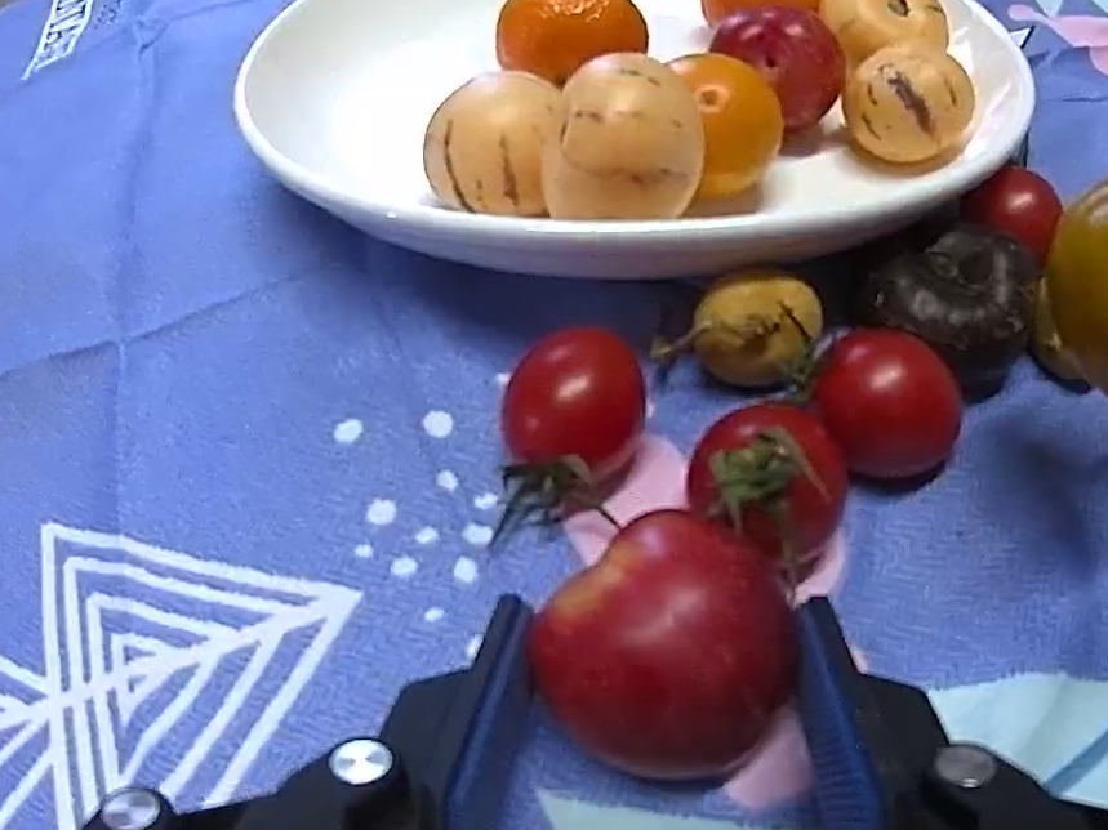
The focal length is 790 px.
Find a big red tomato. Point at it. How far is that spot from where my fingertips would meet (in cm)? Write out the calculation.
Where the fingertips would meet: pixel (659, 618), depth ≈ 13.1 cm
Big red tomato: pixel (661, 642), depth ≈ 10.2 cm
Forward = object depth - fingertip depth = 10.2 - 13.1 = -2.9 cm
Right of the fingertips ≈ 0.0 cm
Down from the fingertips ≈ -0.4 cm
Total distance = sqrt(forward^2 + right^2 + down^2) = sqrt((-2.9)^2 + 0.0^2 + (-0.4)^2) = 2.9 cm
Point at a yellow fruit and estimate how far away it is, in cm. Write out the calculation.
Pixel: (756, 326)
Opposite edges: (686, 342), (824, 322)
Size in pixels = sqrt((824 - 686)^2 + (342 - 322)^2) = 139 px
True size ≈ 3.0 cm
Depth = focal length * true size / size in pixels = 790 * 3.0 / 139 = 17.1 cm
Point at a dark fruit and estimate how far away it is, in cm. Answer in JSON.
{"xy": [951, 297], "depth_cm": 16.6}
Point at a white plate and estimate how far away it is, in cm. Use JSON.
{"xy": [354, 110], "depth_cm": 23.3}
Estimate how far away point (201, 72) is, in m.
0.272
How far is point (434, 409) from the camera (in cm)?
16.7
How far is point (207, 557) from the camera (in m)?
0.142
